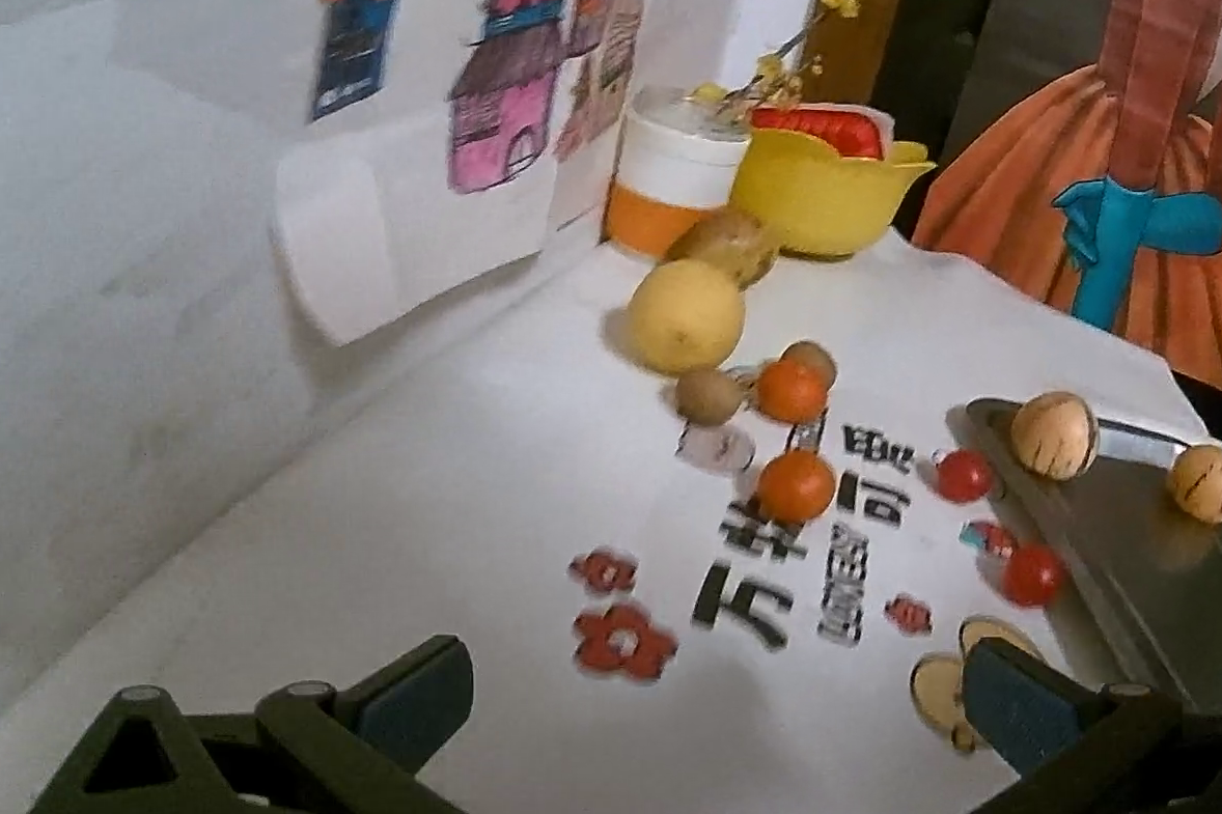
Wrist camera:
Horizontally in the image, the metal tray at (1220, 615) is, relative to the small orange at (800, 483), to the right.
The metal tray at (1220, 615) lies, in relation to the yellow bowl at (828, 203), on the right side of it in the image.
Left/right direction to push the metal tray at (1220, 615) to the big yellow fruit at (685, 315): left.
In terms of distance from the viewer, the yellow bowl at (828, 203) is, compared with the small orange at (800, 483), farther.
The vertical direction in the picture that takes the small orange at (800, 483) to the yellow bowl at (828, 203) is up.
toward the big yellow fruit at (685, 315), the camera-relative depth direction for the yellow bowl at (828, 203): closer
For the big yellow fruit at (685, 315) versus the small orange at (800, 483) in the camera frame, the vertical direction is up.
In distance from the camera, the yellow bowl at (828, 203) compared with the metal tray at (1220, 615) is farther.
